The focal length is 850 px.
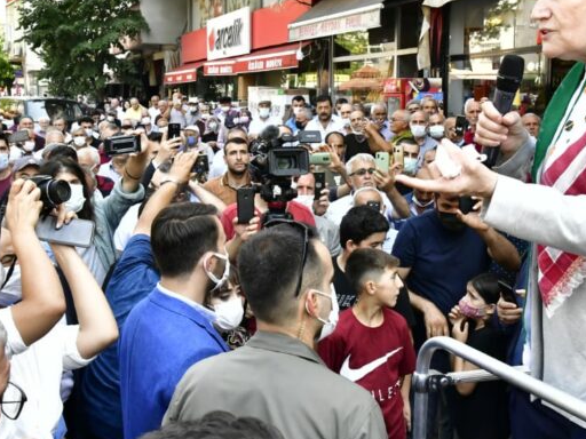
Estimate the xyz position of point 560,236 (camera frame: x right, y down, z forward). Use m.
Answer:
(0.54, 0.03, 1.72)

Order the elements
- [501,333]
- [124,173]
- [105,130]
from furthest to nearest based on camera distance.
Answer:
[105,130]
[124,173]
[501,333]

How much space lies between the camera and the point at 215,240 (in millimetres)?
3275

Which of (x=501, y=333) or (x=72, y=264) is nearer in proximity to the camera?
(x=72, y=264)

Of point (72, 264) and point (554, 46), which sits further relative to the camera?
point (72, 264)

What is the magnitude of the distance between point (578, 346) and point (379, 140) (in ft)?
21.9

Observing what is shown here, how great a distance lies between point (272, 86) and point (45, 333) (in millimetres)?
20587

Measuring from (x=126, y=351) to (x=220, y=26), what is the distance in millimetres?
21759

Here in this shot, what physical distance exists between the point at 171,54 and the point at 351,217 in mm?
26655

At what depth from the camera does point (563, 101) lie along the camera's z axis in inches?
82.6

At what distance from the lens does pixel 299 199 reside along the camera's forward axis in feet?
18.9

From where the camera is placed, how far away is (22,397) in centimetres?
189

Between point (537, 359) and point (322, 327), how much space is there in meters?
1.85

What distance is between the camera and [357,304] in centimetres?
422

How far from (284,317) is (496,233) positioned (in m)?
2.47

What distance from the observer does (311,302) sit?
2.77 meters

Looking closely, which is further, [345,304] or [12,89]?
[12,89]

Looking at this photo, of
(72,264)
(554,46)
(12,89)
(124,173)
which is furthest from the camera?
(12,89)

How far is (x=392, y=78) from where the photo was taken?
15541mm

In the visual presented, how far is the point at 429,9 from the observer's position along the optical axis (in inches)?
548

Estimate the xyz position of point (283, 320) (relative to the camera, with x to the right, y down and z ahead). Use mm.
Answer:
(-30, 313, 2619)

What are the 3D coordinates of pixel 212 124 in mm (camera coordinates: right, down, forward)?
(-1665, -1975, 17543)

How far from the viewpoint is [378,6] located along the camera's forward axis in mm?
13822
